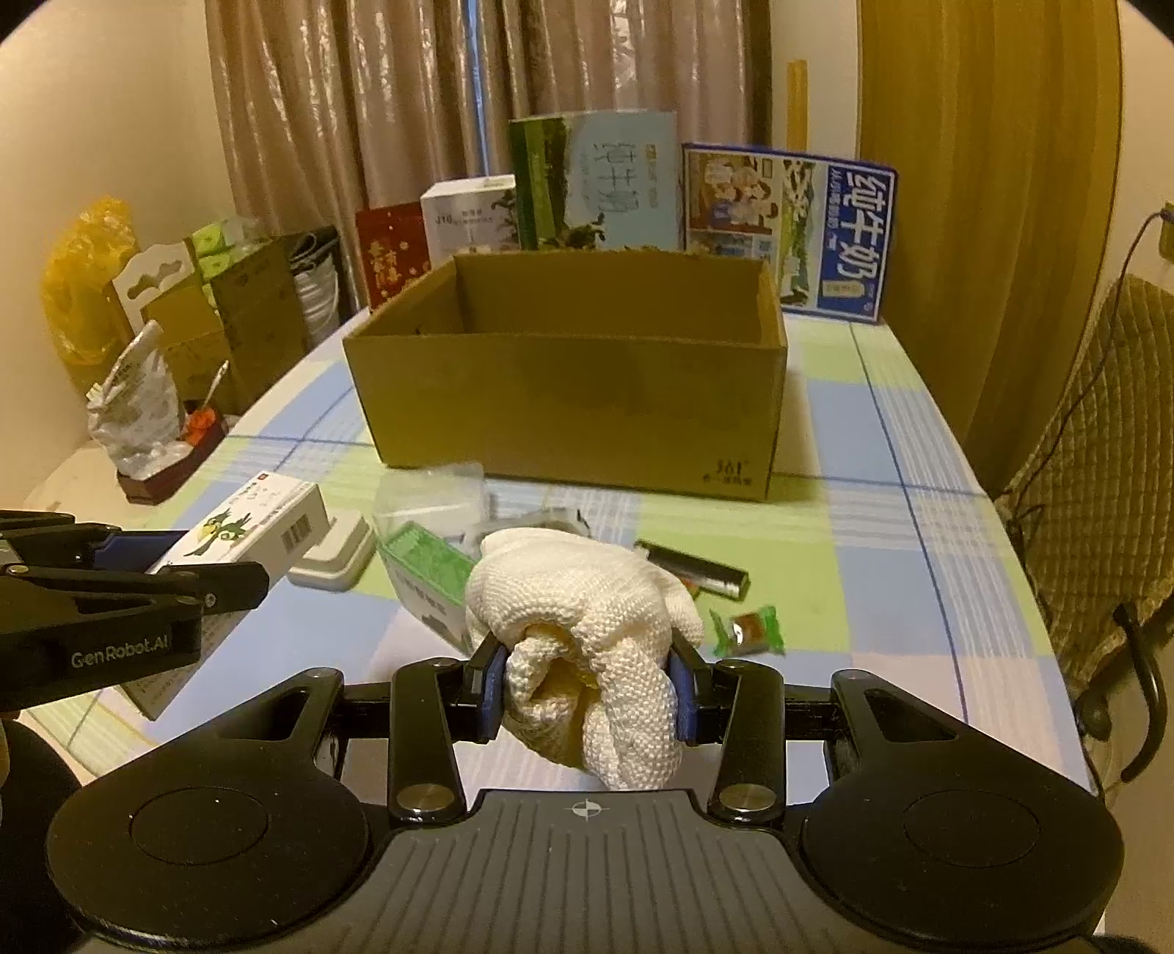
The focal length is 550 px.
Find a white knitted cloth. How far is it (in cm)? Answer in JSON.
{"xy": [585, 614], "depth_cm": 11.4}
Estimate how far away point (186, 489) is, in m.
0.479
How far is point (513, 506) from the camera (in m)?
0.433
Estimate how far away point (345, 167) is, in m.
1.373
